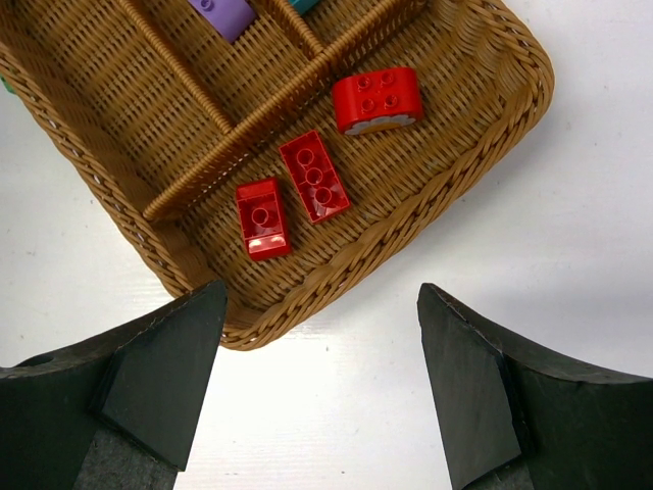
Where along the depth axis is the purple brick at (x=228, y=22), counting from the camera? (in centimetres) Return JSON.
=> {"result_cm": 30.8}
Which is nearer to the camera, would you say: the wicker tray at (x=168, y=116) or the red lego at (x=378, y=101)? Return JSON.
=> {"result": "red lego"}
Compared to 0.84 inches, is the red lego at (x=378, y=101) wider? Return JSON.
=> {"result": true}
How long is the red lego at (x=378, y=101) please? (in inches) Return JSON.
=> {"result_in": 2.4}
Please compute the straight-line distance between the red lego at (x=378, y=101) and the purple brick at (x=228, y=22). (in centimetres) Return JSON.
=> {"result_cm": 13.7}
